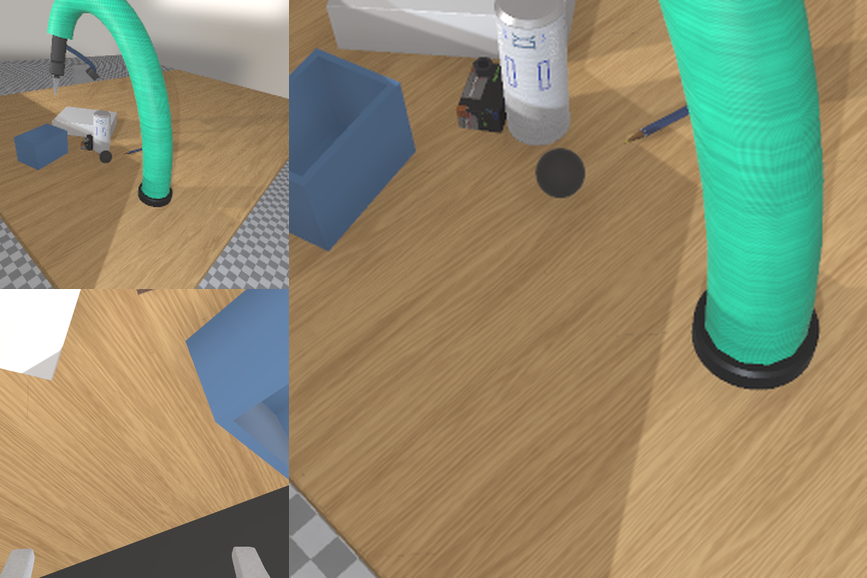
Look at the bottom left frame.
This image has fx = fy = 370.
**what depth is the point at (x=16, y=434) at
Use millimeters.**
296 millimeters from the camera.

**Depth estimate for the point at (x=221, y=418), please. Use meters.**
That's 0.199 meters.

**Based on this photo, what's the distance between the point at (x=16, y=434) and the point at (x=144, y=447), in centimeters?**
Just about 10.9 centimeters.

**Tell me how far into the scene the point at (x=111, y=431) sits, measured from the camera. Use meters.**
About 0.308 meters.

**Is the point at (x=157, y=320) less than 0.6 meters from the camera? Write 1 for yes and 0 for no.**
1

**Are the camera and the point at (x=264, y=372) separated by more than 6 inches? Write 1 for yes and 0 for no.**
1

